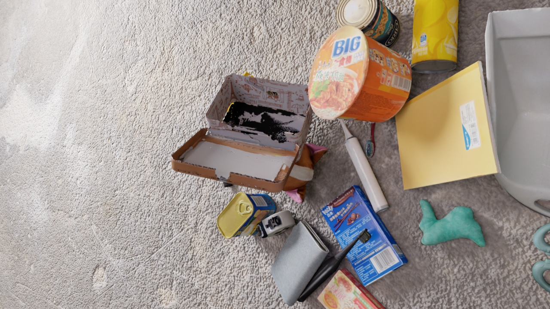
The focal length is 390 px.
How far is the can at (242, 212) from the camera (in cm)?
82.1
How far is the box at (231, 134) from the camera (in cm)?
67.6
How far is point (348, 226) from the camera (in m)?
0.68
